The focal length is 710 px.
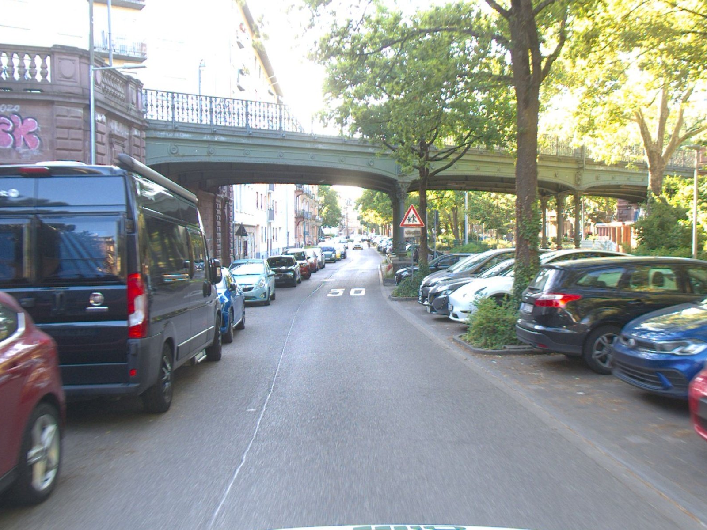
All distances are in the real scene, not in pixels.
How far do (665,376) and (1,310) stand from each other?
5.92 m

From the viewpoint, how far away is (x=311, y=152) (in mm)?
31881

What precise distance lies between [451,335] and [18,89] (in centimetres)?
1513

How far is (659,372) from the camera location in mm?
7253

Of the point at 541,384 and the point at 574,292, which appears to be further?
the point at 574,292

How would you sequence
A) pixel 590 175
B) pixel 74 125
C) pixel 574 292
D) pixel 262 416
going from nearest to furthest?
pixel 262 416 → pixel 574 292 → pixel 74 125 → pixel 590 175

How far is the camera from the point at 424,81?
38.2 feet

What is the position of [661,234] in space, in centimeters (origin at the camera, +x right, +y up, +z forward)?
(1403, 131, 3214)

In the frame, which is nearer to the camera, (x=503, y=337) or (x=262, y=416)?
(x=262, y=416)

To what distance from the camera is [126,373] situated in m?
6.74

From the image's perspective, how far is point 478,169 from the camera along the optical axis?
37.9m

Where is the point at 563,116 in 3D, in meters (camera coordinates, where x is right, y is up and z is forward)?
(8.85, 5.95, 29.78)

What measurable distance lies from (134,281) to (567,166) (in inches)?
1515

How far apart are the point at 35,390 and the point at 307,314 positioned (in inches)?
591

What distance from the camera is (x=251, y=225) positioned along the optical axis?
181 ft

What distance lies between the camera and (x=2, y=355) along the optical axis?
4.34m

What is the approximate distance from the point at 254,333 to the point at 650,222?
23422 mm

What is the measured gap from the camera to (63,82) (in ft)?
73.1

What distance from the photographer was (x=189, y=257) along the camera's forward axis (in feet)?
30.1

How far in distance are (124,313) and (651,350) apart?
5.23 m

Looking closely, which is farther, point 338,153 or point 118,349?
point 338,153

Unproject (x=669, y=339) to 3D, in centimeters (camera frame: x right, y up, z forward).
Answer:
(320, -72, 716)

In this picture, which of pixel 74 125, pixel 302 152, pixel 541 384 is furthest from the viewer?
pixel 302 152
